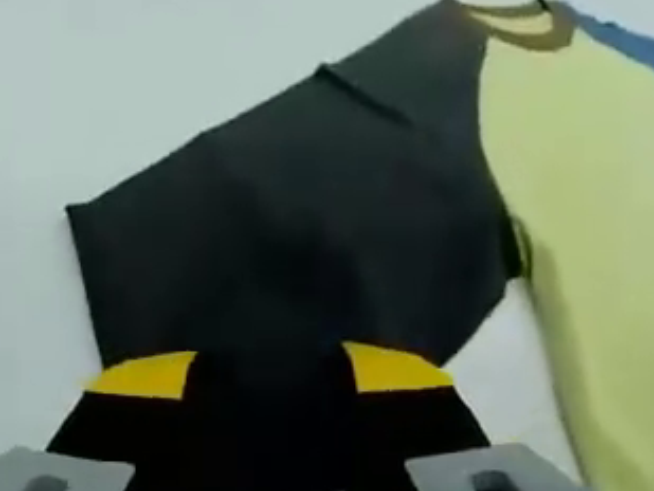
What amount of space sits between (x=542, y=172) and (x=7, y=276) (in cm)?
24.5

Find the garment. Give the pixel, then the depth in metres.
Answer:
(424, 212), 0.184 metres

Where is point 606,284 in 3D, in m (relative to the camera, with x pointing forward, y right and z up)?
(0.180, 0.129, -0.025)

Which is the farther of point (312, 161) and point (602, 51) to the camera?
point (602, 51)

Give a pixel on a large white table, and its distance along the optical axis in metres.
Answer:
[109,3], 0.241 metres

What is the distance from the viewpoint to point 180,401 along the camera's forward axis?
0.090 meters

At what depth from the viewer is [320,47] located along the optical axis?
0.789 feet

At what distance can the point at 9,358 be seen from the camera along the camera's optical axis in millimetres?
125

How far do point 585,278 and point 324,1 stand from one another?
0.777 feet

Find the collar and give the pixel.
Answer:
(525, 22)

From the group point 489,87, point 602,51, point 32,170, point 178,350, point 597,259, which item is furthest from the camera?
point 602,51

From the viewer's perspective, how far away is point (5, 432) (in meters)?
0.111

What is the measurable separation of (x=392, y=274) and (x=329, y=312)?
29mm

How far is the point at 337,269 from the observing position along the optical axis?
0.164 m

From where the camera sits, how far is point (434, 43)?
25.8 cm

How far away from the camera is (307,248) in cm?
16.6

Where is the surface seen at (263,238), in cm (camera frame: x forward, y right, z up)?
(16.5, -2.3, 0.3)

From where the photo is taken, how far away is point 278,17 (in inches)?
9.98

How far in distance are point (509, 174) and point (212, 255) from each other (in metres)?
0.142

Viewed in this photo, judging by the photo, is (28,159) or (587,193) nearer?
(28,159)
